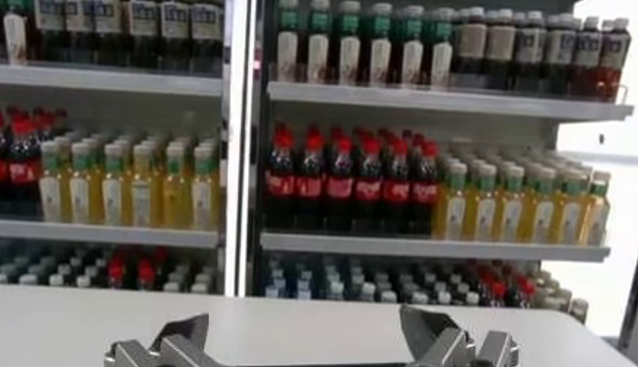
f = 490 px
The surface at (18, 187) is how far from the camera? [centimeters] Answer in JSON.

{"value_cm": 114.0}

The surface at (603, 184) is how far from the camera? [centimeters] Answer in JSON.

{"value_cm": 125.1}

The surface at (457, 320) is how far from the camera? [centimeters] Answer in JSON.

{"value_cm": 63.1}

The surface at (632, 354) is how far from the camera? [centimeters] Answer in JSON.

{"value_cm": 112.1}

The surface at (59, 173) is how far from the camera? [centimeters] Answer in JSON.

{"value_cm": 114.6}

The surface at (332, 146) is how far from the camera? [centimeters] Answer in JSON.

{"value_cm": 121.9}

